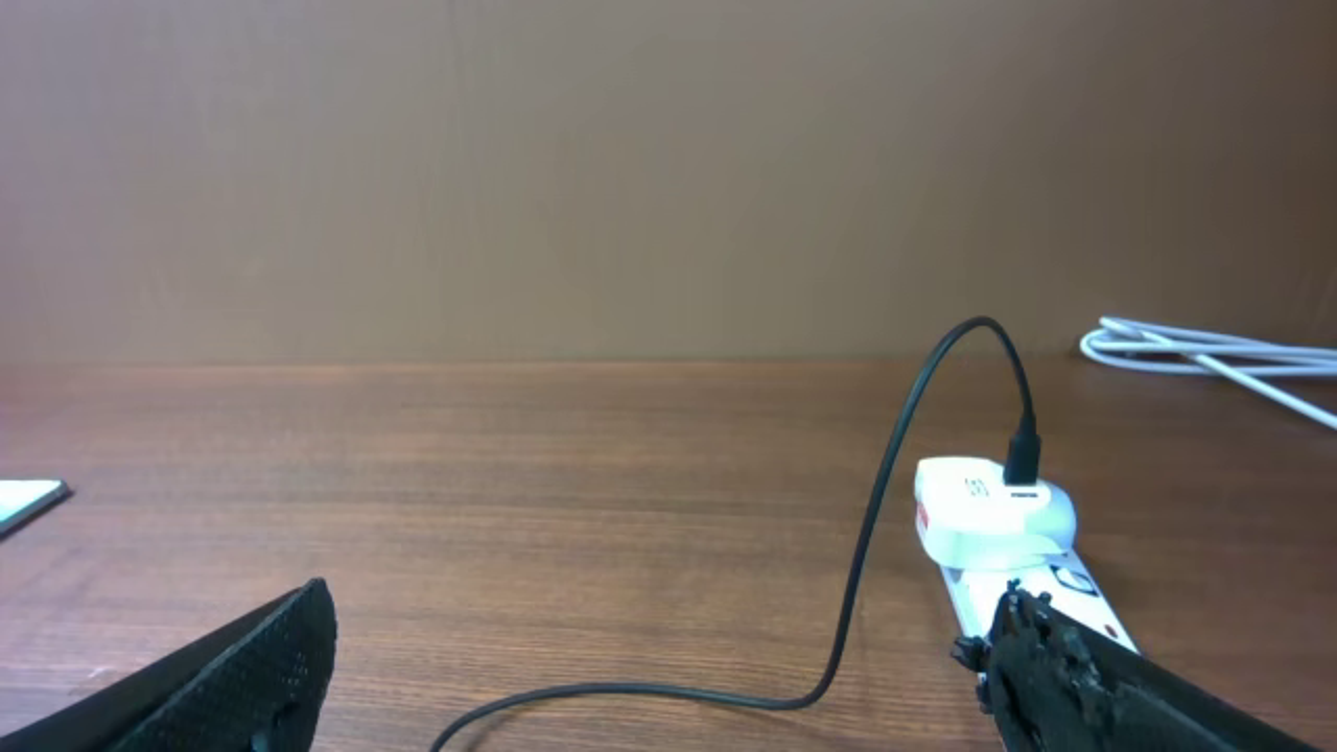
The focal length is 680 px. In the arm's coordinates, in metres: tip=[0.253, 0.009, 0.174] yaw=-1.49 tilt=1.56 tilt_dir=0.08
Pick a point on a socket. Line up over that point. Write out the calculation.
Socket: at (1003, 529)
Spot straight below the gripper: below the image
Gap right in the image ≈ 0.154 m
Gap up in the image ≈ 0.186 m
Image right, in the arm's axes = (cos(yaw), sin(yaw)) = (cos(-1.49), sin(-1.49)) = (0.081, -0.997)
Image up, in the arm's axes = (-sin(yaw), cos(yaw)) = (0.997, 0.081)
Move = gap right × image right + gap up × image up = 0.154 × (0.081, -0.997) + 0.186 × (0.997, 0.081) = (0.198, -0.138) m
Goal = tip + move = (0.253, 0.009) + (0.198, -0.138) = (0.451, -0.129) m
Distance to move = √(0.198² + (-0.138)²) = 0.241 m
Lined up before the move (within 0.02 m)? 0.241 ≥ 0.02, so no
